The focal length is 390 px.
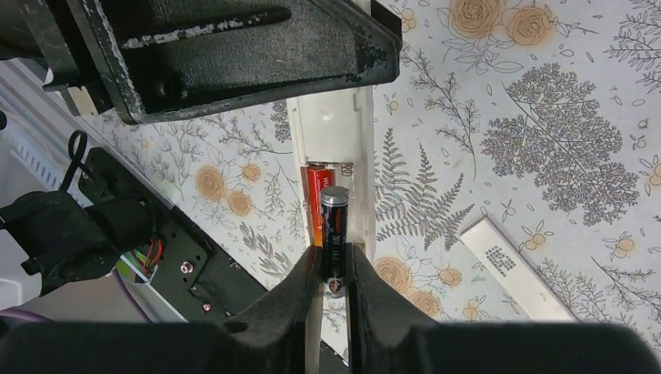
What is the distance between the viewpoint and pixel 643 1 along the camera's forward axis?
262 millimetres

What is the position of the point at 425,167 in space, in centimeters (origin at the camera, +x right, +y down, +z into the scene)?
(8.3, -1.6, 34.1)

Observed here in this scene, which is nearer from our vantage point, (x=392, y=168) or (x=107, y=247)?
(x=392, y=168)

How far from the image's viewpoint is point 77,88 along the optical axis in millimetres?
116

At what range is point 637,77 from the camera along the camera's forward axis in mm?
272

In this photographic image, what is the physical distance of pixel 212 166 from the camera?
1.397ft

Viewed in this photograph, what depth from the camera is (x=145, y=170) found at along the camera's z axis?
1.525 feet

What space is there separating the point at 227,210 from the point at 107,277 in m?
0.235

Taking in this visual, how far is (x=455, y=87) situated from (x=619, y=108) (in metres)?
0.116

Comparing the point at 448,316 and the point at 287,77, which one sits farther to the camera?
the point at 448,316

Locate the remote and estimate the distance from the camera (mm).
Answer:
[336, 131], 144 mm

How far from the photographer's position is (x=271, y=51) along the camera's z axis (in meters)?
0.122

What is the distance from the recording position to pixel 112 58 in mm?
114

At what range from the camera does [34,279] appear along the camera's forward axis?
0.333 metres

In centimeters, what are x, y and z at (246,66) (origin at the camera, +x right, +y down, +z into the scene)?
(-2.6, -3.7, 12.5)

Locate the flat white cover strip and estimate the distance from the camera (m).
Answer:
[515, 267], 0.328 m

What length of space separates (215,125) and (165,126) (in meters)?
0.069

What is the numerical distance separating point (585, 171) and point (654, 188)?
0.154ft

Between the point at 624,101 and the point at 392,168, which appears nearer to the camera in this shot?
the point at 624,101
